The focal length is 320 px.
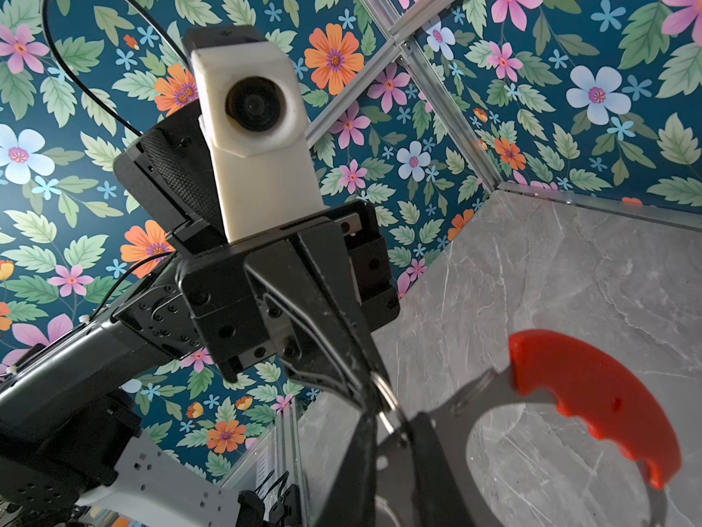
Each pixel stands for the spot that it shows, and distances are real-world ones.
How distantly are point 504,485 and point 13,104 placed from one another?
90.3 centimetres

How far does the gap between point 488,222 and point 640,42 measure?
411 millimetres

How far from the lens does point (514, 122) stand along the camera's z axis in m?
0.56

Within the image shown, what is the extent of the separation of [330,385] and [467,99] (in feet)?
2.19

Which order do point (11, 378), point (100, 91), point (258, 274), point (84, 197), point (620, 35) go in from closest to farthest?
1. point (258, 274)
2. point (11, 378)
3. point (620, 35)
4. point (100, 91)
5. point (84, 197)

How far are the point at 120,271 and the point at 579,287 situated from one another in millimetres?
835

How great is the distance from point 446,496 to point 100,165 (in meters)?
0.76

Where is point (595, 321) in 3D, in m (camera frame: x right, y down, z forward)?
(0.334, 0.074, 0.401)

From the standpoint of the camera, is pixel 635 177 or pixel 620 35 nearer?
pixel 620 35

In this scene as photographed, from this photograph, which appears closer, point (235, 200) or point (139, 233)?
point (235, 200)

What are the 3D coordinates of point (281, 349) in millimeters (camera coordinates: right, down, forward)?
(-31, 37, 152)

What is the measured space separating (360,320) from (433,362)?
0.50 meters

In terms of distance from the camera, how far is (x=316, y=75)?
0.64 meters

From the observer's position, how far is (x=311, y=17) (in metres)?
0.61

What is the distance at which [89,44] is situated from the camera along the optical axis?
564 millimetres

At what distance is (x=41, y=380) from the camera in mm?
274

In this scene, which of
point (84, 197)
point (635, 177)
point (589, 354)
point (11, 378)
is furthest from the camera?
point (84, 197)

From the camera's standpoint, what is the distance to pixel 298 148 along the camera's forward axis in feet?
0.45

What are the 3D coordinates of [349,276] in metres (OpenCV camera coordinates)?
(0.000, 0.005, 0.129)

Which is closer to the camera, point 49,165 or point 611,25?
point 611,25

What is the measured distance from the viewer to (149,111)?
61.1 centimetres

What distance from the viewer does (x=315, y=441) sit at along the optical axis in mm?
682

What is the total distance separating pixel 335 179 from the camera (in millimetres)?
716
